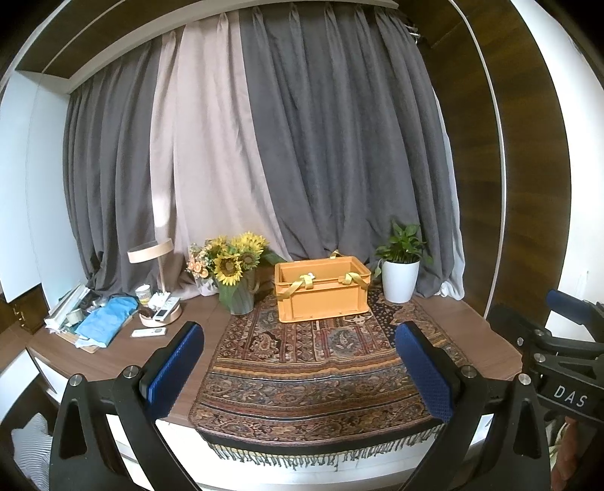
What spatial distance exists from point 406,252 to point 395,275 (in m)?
0.09

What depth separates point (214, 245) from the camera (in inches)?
26.99

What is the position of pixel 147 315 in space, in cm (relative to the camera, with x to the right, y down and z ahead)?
(-54.4, 21.1, 69.0)

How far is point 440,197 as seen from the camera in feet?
2.17

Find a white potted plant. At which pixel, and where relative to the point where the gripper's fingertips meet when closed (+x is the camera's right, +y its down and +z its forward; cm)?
[400, 274], offset (33.9, 2.4, 58.7)

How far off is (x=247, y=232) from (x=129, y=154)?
61.7 cm

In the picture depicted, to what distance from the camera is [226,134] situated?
72.8 cm

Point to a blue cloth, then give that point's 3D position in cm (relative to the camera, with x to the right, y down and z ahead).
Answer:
(108, 319), at (-73.8, 24.4, 64.8)

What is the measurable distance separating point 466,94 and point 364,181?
0.52 m

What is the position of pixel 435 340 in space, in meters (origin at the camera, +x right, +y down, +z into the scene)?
(0.375, 0.230, 0.524)

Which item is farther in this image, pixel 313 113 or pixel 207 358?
pixel 313 113

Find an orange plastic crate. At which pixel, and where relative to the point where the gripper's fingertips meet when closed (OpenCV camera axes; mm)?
[323, 289], offset (73, 62, 550)

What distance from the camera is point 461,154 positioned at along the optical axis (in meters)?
0.60

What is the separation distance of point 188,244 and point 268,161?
0.44m

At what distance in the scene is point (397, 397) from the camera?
0.38 metres

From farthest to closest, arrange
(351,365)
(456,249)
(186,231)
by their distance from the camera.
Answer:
(186,231)
(456,249)
(351,365)

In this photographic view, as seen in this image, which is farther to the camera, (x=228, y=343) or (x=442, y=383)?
(x=228, y=343)

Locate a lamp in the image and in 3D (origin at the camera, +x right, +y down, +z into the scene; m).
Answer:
(151,253), at (-0.468, -0.011, 0.630)

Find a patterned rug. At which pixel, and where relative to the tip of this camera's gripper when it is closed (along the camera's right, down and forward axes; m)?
(321, 374), offset (0.052, 0.233, 0.349)

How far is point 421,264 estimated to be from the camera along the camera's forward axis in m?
0.78

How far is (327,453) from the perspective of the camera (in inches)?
11.31

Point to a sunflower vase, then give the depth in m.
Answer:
[236, 280], 0.649 m

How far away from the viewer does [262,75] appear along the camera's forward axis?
0.66 meters
